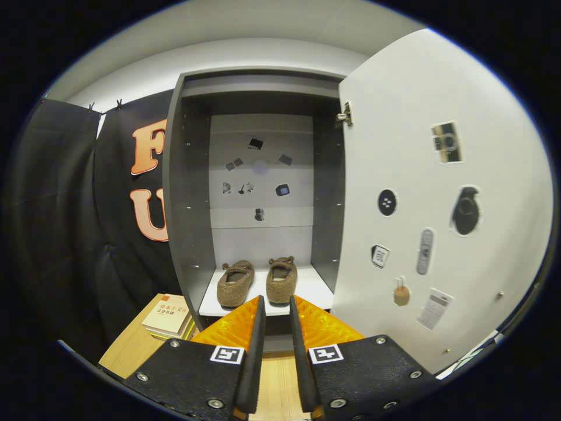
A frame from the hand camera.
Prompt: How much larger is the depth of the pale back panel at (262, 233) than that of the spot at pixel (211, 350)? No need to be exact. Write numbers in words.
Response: Five hundred sixty millimetres.

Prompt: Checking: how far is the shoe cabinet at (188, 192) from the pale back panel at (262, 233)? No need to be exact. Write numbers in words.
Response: Three hundred millimetres.

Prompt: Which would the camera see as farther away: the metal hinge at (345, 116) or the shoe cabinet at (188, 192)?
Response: The shoe cabinet.

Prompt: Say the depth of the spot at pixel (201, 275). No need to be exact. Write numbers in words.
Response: Four hundred forty millimetres.

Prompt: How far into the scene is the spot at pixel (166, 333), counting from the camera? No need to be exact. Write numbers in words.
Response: Four hundred twenty-two millimetres.

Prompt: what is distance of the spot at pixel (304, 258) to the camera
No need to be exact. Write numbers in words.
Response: Six hundred fifty-one millimetres.

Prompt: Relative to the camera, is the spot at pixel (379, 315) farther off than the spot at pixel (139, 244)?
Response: No.

